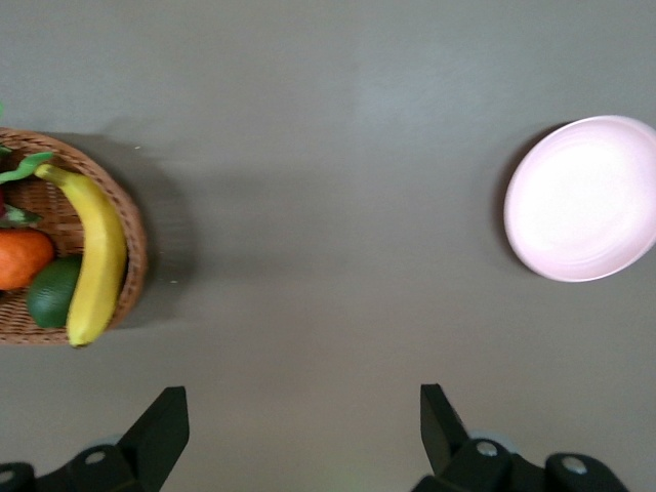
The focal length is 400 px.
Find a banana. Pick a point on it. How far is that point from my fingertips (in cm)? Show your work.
Where the fingertips would meet: pixel (304, 392), depth ≈ 16.4 cm
Banana: pixel (98, 286), depth ≈ 43.2 cm
Forward = object depth - fingertip depth = 43.2 - 16.4 = 26.8 cm
Right of the fingertips ≈ -24.4 cm
Down from the fingertips ≈ -1.7 cm
Distance = sqrt(forward^2 + right^2 + down^2) = sqrt(26.8^2 + (-24.4)^2 + (-1.7)^2) = 36.3 cm
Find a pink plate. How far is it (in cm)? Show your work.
Location: (581, 192)
Edge pixels: (580, 120), (580, 281)
Apparent size = 281 - 120 = 161 px
True size ≈ 19.5 cm
Distance = focal length * true size / apparent size = 400 * 19.5 / 161 = 48.4 cm
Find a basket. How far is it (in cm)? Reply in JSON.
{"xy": [31, 194], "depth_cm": 46.9}
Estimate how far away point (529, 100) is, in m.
0.456
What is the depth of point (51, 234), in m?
0.483
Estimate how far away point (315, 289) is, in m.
0.516
